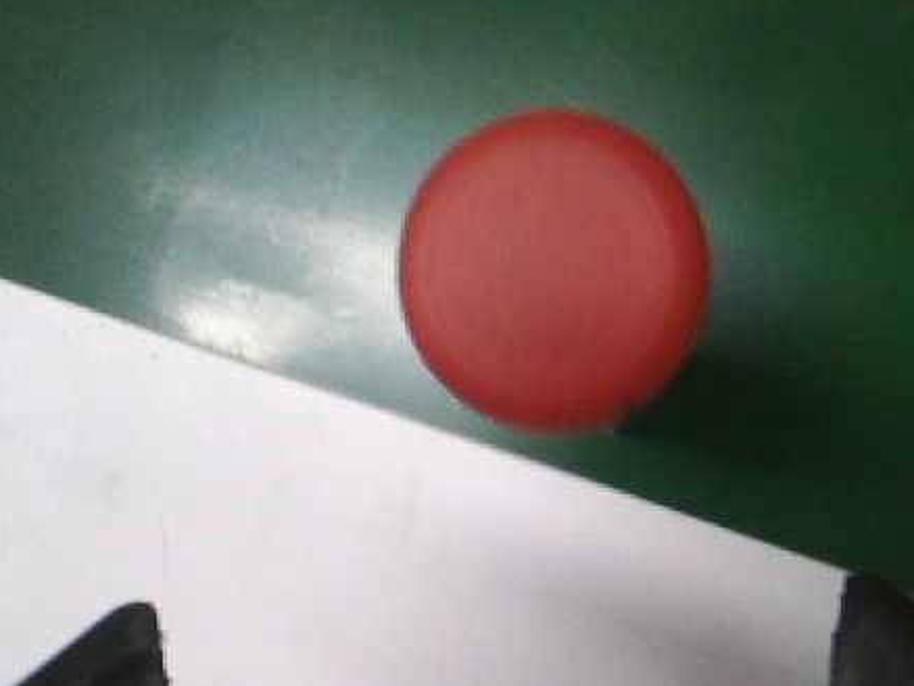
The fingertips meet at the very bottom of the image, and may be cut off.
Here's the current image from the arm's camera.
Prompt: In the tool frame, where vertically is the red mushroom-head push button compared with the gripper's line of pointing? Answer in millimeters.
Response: up 50 mm

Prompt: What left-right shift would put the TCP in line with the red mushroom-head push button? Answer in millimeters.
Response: right 3 mm

